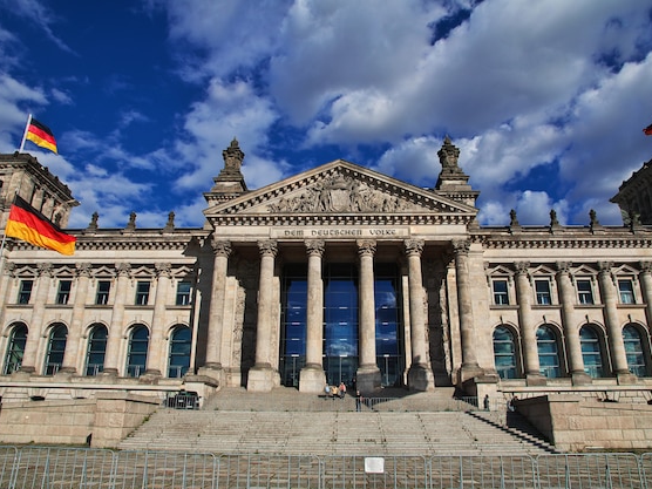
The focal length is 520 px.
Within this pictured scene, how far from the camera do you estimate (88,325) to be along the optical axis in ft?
148

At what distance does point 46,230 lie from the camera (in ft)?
102

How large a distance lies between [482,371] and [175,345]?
25.3m

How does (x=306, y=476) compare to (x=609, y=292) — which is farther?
(x=609, y=292)

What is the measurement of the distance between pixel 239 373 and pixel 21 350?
20.7m

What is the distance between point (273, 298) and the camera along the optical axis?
42302mm

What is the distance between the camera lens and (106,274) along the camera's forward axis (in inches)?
1839

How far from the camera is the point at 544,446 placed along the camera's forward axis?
22858 millimetres

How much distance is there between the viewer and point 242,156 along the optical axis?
47216 mm

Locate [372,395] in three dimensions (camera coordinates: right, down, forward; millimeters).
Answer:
(3147, 10261, 34966)

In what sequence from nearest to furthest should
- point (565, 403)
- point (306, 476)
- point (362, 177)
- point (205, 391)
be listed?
1. point (306, 476)
2. point (565, 403)
3. point (205, 391)
4. point (362, 177)

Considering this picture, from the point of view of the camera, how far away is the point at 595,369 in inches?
1682

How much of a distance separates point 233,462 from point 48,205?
4393 cm

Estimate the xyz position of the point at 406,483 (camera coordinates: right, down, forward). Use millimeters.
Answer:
(2273, 6763, 14561)

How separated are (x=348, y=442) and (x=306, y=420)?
4.21 m

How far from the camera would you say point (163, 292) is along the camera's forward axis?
45166 mm

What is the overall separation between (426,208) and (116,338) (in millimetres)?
27996

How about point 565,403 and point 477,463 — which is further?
point 565,403

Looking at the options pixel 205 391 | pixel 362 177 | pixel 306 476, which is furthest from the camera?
pixel 362 177

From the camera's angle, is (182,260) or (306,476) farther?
(182,260)

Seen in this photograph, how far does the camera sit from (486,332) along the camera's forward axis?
132 ft

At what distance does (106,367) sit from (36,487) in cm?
3011

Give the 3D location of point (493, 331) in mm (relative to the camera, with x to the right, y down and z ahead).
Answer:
(14195, 7368, 43652)
